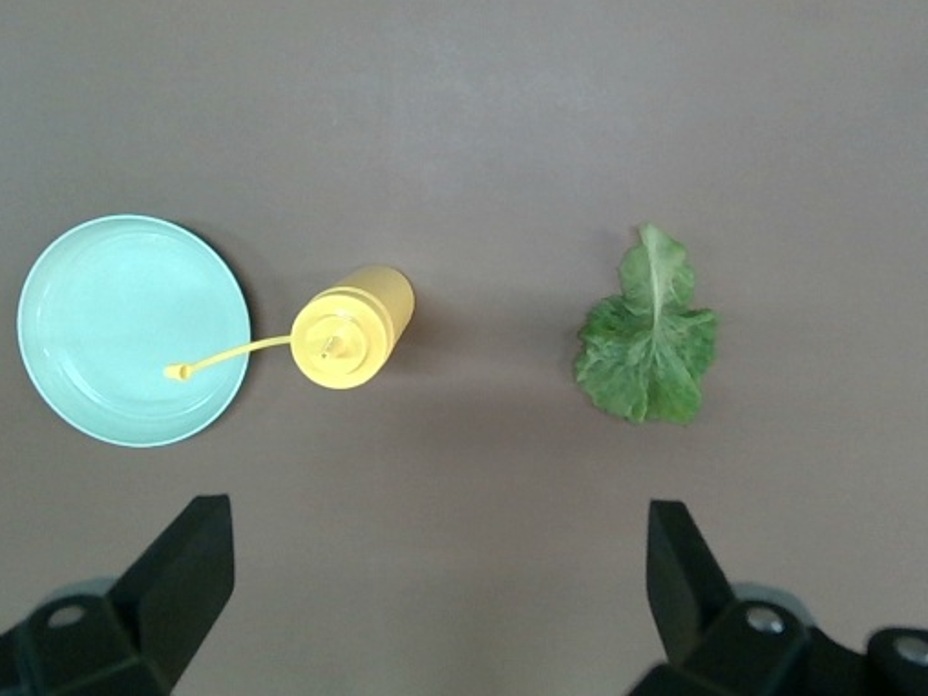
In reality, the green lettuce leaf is 10.9 centimetres wide.
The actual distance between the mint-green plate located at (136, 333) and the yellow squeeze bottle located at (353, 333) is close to 28.3 centimetres.
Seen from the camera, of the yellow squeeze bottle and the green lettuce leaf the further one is the green lettuce leaf.
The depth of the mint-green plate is 61.1 centimetres.
